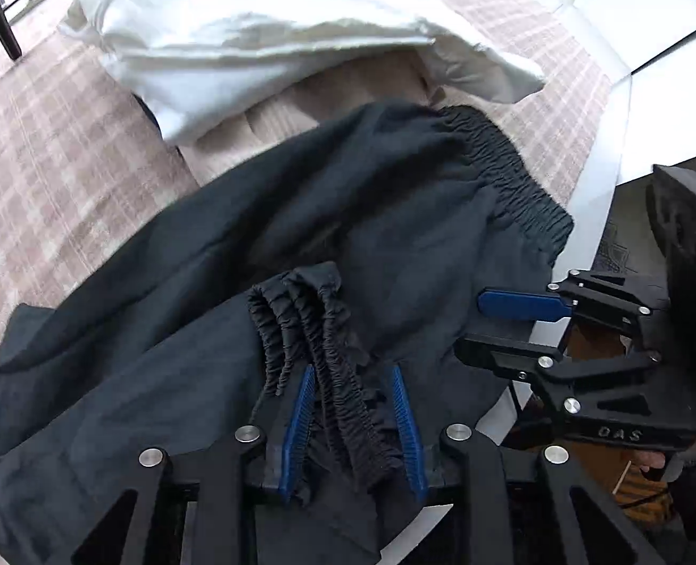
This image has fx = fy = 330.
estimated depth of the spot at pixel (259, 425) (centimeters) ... 8
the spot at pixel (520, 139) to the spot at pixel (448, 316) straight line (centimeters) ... 19
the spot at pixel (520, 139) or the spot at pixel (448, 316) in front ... spot at pixel (448, 316)
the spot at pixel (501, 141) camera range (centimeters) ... 21
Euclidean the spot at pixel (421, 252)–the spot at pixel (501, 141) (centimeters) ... 12
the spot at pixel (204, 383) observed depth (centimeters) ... 14
